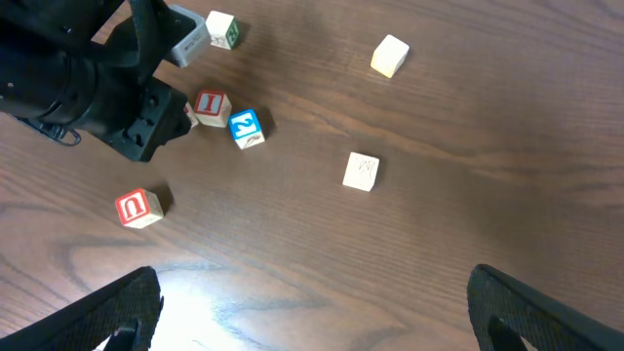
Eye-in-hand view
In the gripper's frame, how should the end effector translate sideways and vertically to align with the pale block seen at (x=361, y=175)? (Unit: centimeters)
right: 5.2, down: 6.4

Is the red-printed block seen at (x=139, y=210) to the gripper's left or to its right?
left

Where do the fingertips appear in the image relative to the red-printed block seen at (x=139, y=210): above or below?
Below.

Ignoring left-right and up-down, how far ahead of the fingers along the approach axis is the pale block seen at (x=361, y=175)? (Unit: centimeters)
22.3

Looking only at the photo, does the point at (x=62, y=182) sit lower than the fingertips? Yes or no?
No.

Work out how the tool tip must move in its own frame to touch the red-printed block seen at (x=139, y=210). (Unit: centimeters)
left: 17.3, down: 9.5, forward: 20.2

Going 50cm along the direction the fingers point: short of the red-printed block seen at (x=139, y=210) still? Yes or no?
No.

